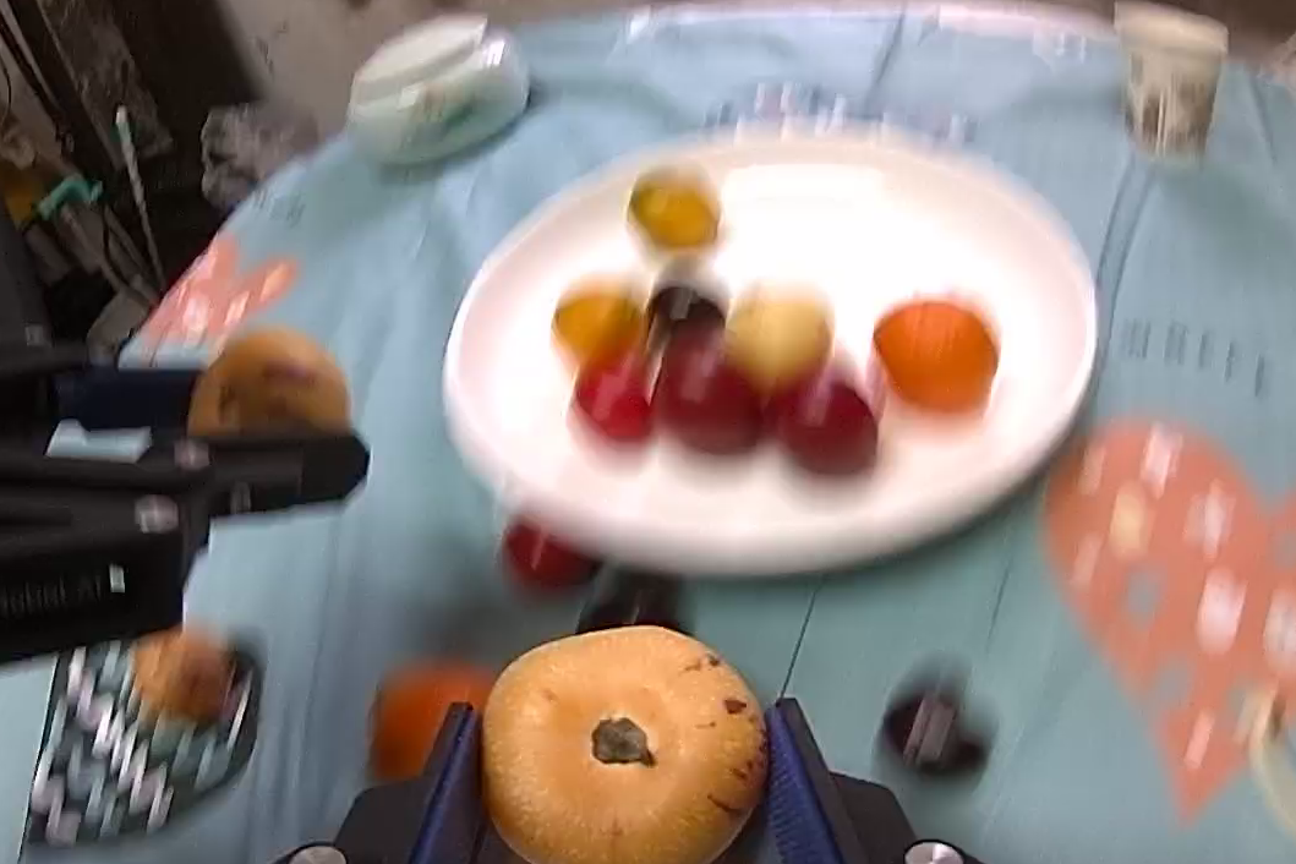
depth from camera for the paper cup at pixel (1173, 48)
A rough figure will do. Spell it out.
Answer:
twenty-six centimetres
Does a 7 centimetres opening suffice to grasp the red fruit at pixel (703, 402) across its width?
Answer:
yes
